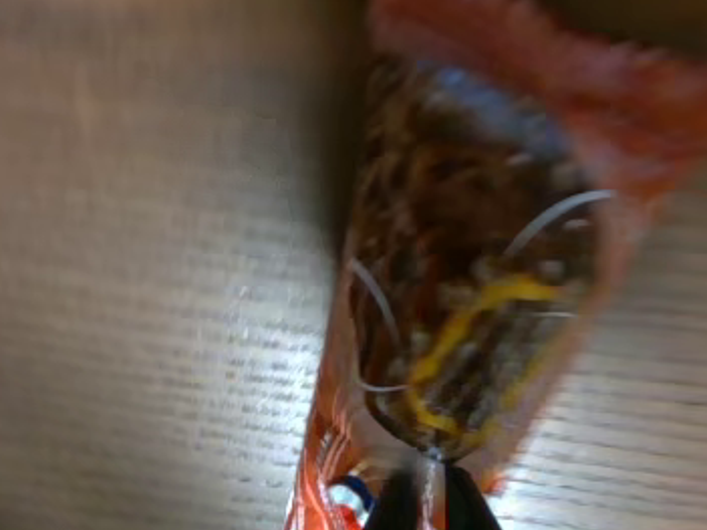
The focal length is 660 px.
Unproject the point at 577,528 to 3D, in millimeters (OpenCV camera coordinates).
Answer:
(45, 53, 125)

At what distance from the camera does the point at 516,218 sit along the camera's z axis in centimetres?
9.7

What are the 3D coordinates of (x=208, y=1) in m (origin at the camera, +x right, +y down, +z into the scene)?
(-0.022, -0.041, 0.105)

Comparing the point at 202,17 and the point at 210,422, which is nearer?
the point at 202,17

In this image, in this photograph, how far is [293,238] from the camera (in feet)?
0.38

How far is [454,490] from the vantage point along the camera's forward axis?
0.271ft

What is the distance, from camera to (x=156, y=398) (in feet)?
0.42

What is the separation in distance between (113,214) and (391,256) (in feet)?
0.17

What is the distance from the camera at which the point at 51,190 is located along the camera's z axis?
4.67 inches

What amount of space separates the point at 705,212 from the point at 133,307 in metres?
0.10

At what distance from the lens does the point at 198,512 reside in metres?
0.14

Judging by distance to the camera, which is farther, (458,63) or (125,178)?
(125,178)

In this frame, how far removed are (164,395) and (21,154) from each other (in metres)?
0.05

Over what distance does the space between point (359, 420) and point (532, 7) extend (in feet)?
0.23

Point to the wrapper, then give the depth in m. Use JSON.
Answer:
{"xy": [478, 275], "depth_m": 0.097}

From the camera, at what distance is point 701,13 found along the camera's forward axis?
3.73 inches

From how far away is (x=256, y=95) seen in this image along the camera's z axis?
108mm
